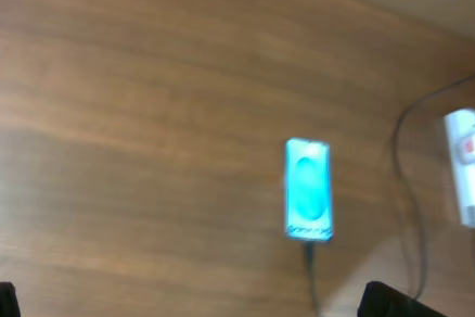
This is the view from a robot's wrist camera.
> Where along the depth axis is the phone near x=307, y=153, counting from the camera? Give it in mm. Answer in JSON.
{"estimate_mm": 521}
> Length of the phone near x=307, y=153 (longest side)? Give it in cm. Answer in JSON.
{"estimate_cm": 14.8}
